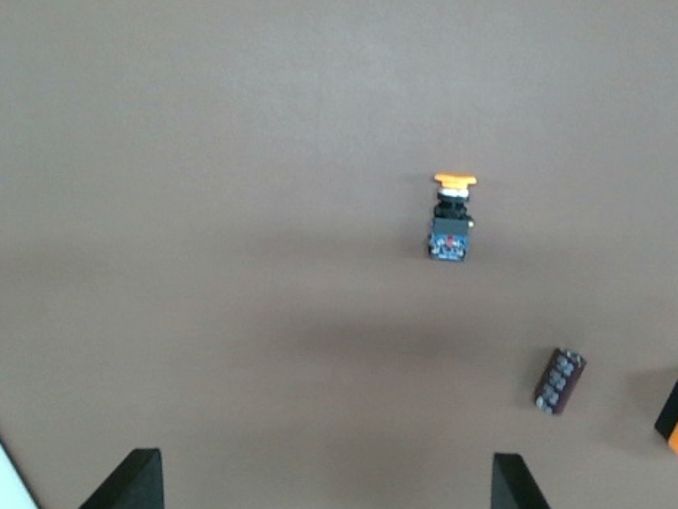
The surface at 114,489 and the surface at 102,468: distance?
Measured point to point, the surface at 114,489 and the surface at 102,468 are 57.4 cm apart.

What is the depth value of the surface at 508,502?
In this image, the depth of the surface at 508,502 is roughly 12.8 cm.

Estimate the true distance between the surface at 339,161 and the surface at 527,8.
In the real scene, the surface at 339,161 and the surface at 527,8 are separated by 22.0 cm, point to point.

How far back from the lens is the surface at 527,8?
In camera coordinates, the surface at 527,8 has a depth of 50.1 cm.

